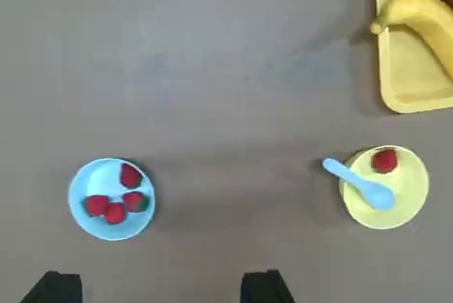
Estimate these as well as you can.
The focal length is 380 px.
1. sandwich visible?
no
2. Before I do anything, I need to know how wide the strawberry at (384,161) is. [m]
I'd put it at 0.033 metres.
